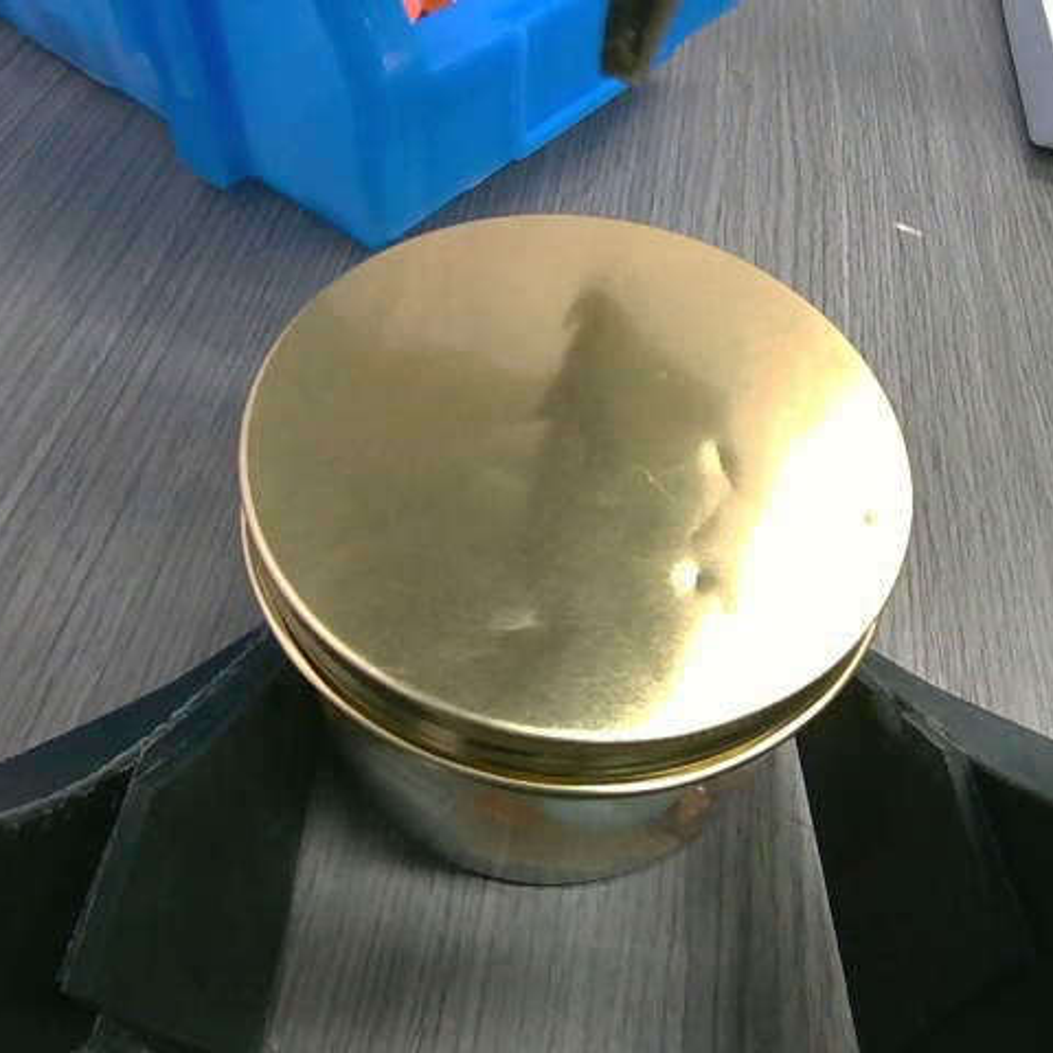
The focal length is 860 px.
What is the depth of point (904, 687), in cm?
10.6
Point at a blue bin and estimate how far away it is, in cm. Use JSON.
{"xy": [371, 115], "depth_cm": 16.1}
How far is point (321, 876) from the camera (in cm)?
13.4
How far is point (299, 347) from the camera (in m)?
0.107
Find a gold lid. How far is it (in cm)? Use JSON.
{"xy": [575, 483], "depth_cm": 9.9}
